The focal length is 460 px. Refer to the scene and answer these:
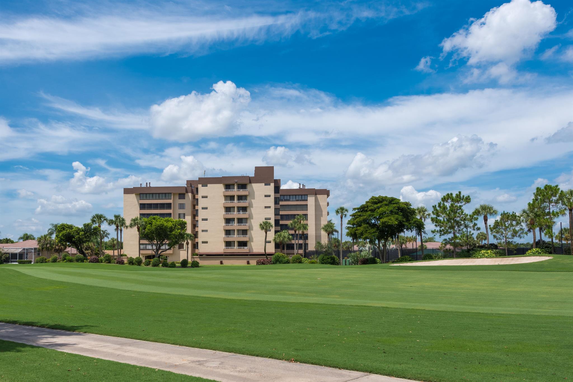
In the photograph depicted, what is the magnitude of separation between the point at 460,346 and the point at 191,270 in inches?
1938

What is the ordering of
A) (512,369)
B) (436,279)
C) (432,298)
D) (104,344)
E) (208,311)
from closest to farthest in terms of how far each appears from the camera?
1. (512,369)
2. (104,344)
3. (208,311)
4. (432,298)
5. (436,279)

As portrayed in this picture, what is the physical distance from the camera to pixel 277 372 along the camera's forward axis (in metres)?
9.48

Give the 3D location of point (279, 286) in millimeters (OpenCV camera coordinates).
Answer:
(-499, 7237, 34812)

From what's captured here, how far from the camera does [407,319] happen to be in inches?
677

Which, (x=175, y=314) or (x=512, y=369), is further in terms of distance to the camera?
(x=175, y=314)

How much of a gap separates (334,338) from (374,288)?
808 inches

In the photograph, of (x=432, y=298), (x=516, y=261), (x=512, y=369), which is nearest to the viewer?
(x=512, y=369)

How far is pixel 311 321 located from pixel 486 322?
617 centimetres

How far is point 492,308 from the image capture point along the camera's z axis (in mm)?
21234

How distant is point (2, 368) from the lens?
952 cm

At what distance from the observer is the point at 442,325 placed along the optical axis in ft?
51.2

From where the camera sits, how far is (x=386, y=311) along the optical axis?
19.5 meters

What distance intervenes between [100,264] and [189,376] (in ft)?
216

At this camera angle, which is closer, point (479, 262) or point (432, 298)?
point (432, 298)

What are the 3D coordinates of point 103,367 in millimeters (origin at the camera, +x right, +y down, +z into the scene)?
(-3890, 3759, 9750)

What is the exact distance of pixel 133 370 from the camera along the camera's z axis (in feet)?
31.4

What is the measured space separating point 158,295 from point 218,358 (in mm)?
17513

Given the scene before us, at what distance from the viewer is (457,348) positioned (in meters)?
11.8

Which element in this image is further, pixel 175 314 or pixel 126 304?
pixel 126 304

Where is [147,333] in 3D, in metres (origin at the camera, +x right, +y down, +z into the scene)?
(-4.28, 4.41, 14.15)

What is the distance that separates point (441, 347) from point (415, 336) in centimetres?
176

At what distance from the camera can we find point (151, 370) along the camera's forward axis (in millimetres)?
9508
